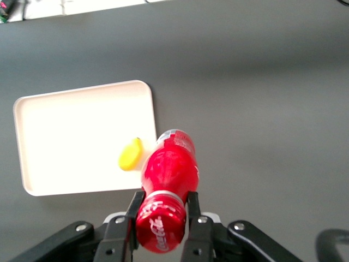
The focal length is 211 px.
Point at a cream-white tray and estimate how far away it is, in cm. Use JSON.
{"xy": [65, 137], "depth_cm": 53.6}
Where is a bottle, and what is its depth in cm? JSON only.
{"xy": [169, 169], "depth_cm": 14.8}
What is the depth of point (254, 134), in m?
0.489
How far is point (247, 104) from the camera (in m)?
0.489
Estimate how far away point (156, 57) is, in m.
0.508
